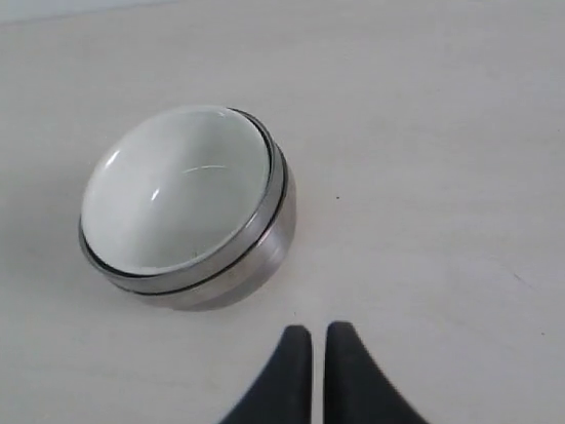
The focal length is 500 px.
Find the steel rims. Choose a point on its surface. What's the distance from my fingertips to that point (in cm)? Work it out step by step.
Where the fingertips would meet: pixel (316, 359), depth ≈ 12.0 cm
Steel rims: pixel (260, 258), depth ≈ 31.4 cm
Ahead = object depth − fingertip depth = 31.4 − 12.0 = 19.4 cm
Right of the fingertips ≈ -3.5 cm
Down from the fingertips ≈ -1.2 cm
Distance = √(ahead² + right² + down²) = √(19.4² + (-3.5)² + (-1.2)²) = 19.7 cm
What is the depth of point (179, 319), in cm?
36.9
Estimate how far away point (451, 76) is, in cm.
42.8
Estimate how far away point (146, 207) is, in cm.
37.5
